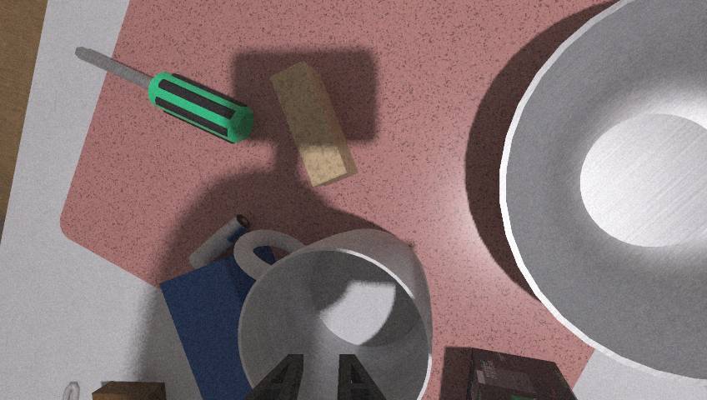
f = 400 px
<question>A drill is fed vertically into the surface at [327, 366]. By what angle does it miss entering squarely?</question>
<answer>87°</answer>
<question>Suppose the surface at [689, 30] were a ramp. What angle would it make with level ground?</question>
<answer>54°</answer>
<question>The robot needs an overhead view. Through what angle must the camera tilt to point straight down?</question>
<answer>13°</answer>
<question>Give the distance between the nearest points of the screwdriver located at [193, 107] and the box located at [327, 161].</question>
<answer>1.1 in</answer>
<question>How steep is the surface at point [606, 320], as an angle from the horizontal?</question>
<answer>62°</answer>
